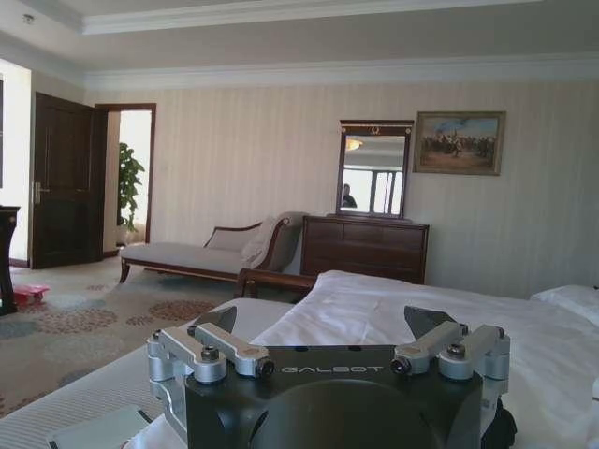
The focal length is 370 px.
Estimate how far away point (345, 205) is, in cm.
388.2
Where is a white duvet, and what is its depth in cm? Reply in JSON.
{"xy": [350, 309], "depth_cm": 129.0}
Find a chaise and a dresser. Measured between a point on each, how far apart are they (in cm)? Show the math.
Chaise: pixel (263, 245), depth ≈ 351.6 cm
Dresser: pixel (386, 248), depth ≈ 334.3 cm
Difference in the image plane ≈ 112.8 cm
Depth difference = 351.6 - 334.3 = 17.3 cm
Straight-line distance = √(difference in the image plane² + depth difference²) = √(112.8² + 17.3²) = 114.1 cm
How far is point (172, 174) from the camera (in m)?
4.498
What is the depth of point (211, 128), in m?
4.321
